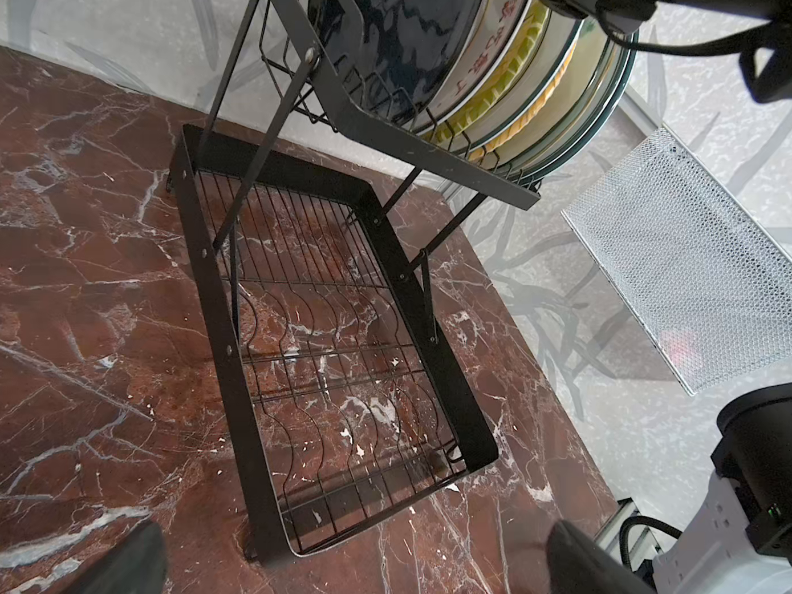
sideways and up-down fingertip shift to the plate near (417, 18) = right 4 centimeters, up 15 centimeters
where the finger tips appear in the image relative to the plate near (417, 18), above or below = below
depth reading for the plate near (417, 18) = 28 centimeters
